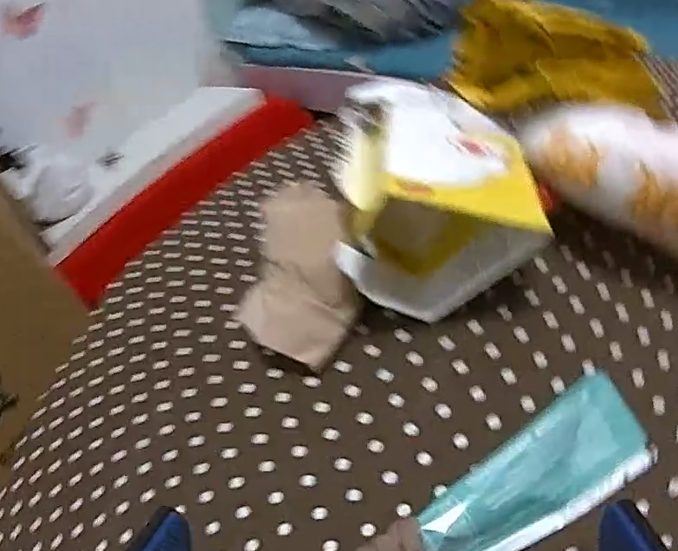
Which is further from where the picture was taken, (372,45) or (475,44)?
(372,45)

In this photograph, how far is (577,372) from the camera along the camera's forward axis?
0.491 ft

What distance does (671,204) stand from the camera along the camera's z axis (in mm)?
142

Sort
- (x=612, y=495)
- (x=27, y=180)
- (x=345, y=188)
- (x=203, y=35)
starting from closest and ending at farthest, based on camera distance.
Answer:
(x=612, y=495)
(x=345, y=188)
(x=27, y=180)
(x=203, y=35)

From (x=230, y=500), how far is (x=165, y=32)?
5.049ft

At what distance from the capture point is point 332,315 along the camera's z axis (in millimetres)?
182

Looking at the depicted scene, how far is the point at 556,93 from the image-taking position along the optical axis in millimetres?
184

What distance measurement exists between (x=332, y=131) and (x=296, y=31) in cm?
119.4

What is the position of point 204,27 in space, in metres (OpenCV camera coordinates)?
(-0.413, -0.759, 1.458)

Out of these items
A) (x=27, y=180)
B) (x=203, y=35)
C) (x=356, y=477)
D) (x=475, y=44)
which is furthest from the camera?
(x=203, y=35)

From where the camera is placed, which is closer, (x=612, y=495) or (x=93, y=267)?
(x=612, y=495)

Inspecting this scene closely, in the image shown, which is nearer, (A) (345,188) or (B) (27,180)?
(A) (345,188)

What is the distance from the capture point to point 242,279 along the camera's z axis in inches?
9.21

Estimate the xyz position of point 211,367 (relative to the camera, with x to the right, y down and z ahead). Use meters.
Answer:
(-0.049, 0.034, 0.199)

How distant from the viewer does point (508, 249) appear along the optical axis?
0.156 m

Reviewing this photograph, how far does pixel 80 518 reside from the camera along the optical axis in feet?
0.549

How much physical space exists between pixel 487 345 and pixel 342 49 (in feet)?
3.996

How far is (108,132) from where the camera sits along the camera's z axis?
54.75 inches

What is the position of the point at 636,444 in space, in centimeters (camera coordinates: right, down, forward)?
(8.0, 4.4, 12.2)

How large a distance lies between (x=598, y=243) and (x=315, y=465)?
5.16 inches

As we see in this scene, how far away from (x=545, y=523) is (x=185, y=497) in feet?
0.373

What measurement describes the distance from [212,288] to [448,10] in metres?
1.117

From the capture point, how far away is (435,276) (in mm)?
172
